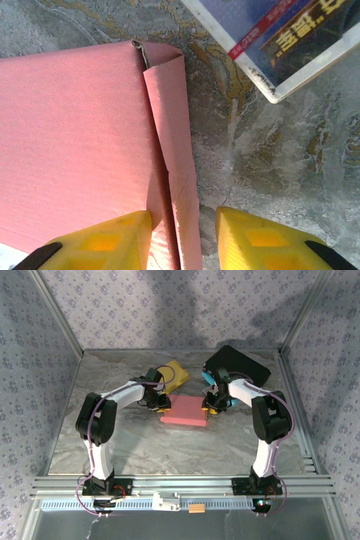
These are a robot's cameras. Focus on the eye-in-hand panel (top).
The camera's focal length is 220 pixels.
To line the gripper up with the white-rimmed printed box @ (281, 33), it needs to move 24 millimetres to the right.
